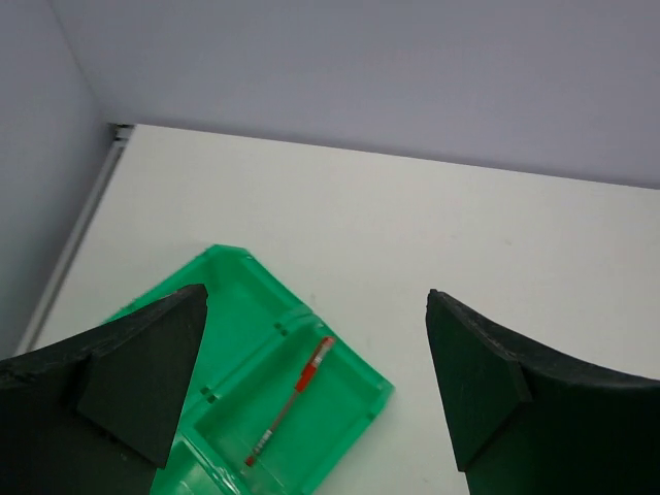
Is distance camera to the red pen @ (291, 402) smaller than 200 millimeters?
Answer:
no
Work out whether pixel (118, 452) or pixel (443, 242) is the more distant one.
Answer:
pixel (443, 242)
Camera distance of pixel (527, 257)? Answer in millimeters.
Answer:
575 millimeters
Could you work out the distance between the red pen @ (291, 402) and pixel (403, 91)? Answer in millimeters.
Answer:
427 millimeters
